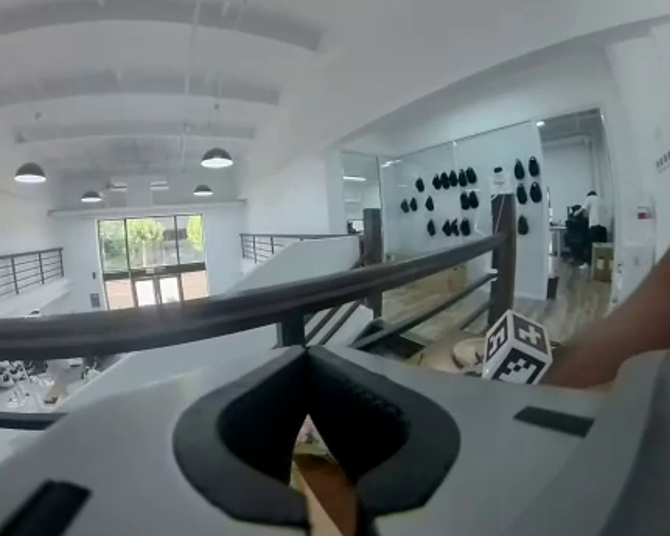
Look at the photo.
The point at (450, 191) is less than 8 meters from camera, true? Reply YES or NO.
YES.
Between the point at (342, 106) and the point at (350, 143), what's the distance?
~0.98 meters.
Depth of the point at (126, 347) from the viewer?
~0.34 meters.
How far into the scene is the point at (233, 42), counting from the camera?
~2.08 meters.
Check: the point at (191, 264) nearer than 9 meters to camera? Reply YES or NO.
YES.
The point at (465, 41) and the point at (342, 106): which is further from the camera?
The point at (342, 106).
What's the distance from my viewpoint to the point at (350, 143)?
~3.42 meters.
